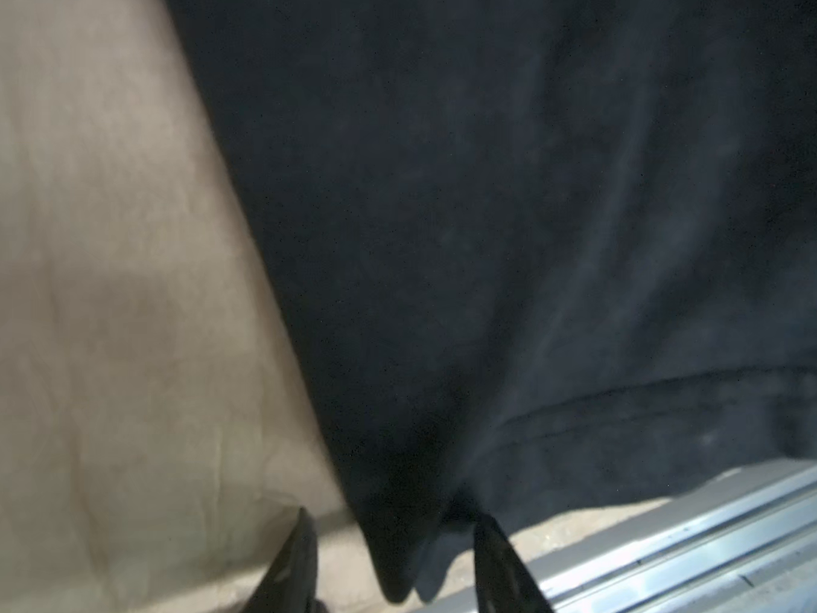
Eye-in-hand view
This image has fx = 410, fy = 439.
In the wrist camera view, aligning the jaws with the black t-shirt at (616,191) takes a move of 3.8 cm to the right and 7.3 cm up.
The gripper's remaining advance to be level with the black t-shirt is 0.7 cm.
